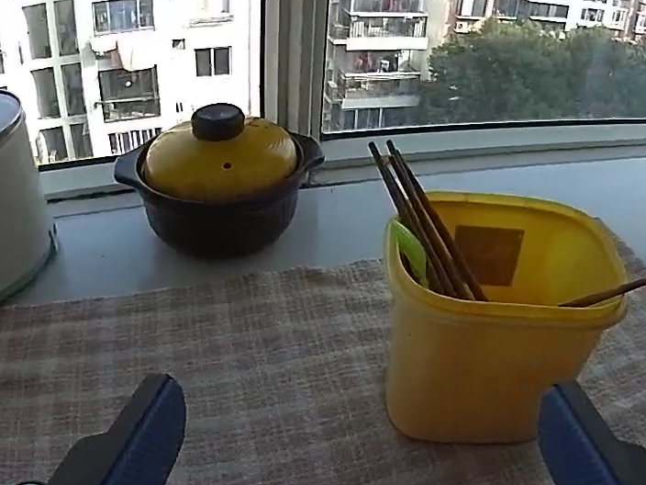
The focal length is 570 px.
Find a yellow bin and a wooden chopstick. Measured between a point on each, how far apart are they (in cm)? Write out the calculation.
Yellow bin: pixel (472, 371), depth ~ 31.8 cm
Wooden chopstick: pixel (609, 292), depth ~ 30.3 cm
Difference across the image ~ 9.1 cm
Depth difference = 31.8 - 30.3 = 1.5 cm
Total distance = sqrt(difference across the image**2 + depth difference**2) = sqrt(9.1**2 + 1.5**2) = 9.2 cm
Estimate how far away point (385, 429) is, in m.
0.385
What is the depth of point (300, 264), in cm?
53.0
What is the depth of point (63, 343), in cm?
41.7
